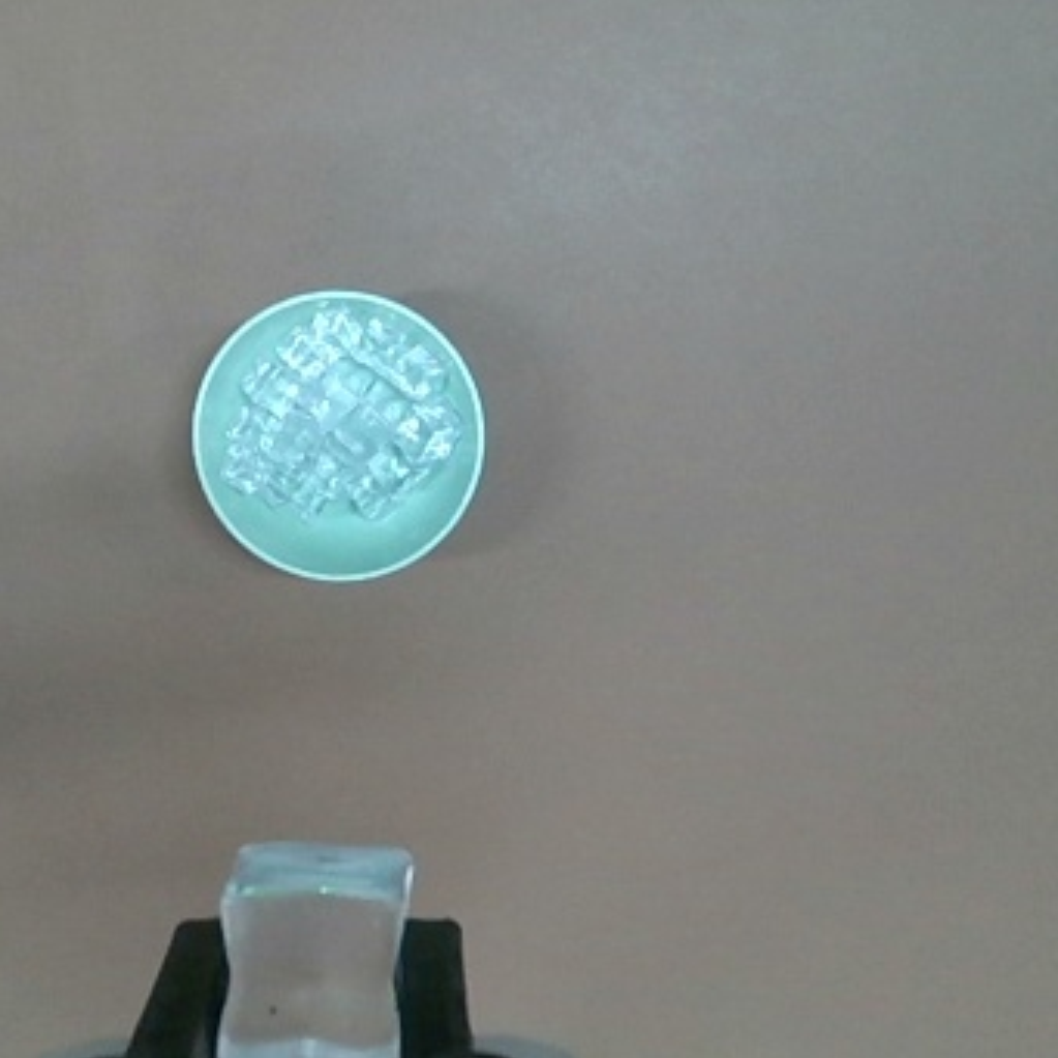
What's the pale green bowl at 342,550's width? Answer in a sentence.

Width-wise, the pale green bowl at 342,550 comes in at 13.4 centimetres.

